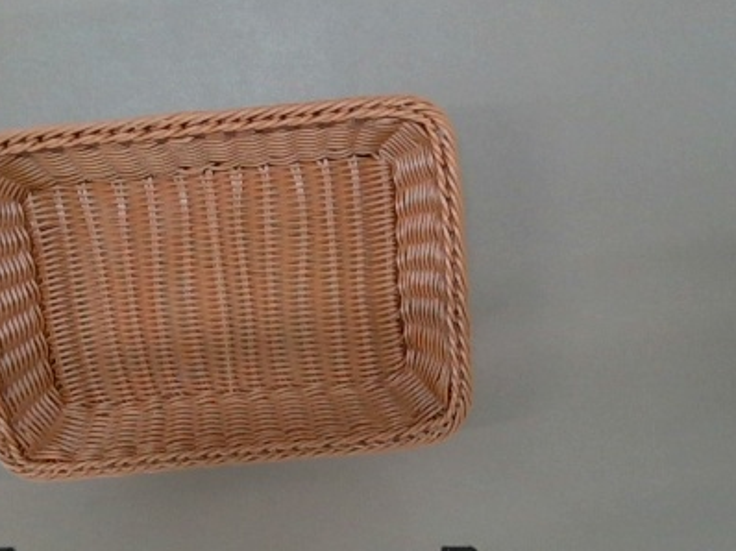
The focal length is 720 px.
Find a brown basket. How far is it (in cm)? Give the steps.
Location: (198, 289)
Endpoints: (194, 112), (225, 462)
Span in the image = sqrt((225 - 194)^2 + (462 - 112)^2) = 351 px
Real span ≈ 24.1 cm
Distance from the camera = focal length * real span / span in the image = 720 * 24.1 / 351 = 49.4 cm
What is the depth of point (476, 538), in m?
0.59
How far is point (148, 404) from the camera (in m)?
0.56
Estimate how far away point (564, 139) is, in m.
0.53
